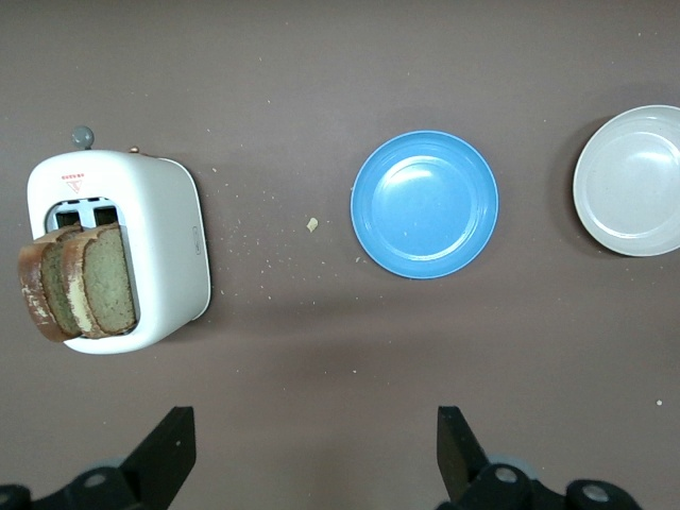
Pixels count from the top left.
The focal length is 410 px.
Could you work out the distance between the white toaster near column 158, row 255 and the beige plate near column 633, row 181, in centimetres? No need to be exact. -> 61 centimetres.
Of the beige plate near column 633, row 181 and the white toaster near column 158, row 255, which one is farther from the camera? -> The beige plate.
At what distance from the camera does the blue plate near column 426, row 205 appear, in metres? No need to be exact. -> 0.57 metres.
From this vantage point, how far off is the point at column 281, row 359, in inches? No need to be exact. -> 24 inches.
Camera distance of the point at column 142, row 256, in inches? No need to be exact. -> 17 inches.
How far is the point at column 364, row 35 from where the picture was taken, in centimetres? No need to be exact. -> 55 centimetres.
